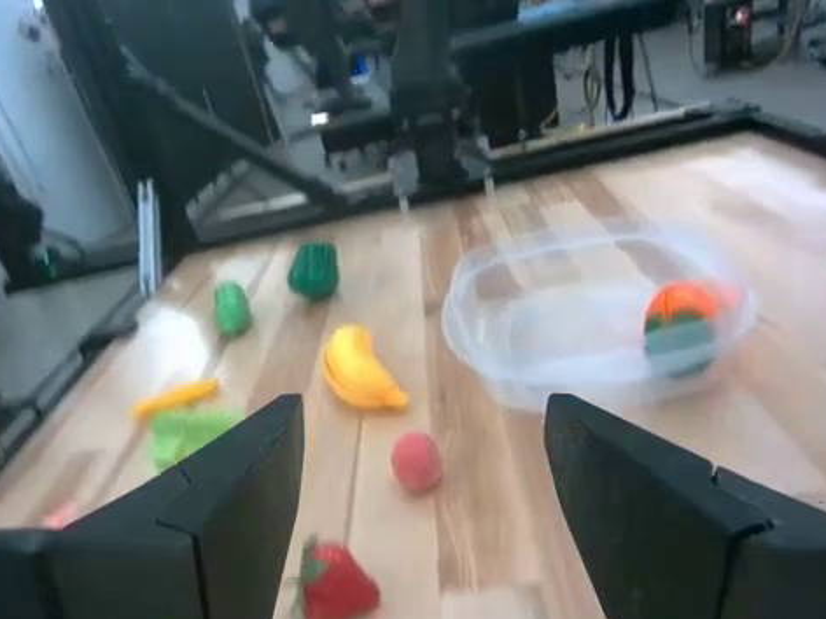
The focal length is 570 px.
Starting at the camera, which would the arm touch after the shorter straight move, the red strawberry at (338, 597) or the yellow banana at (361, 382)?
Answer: The red strawberry.
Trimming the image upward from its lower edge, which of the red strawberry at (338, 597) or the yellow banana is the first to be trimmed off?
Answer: The red strawberry.
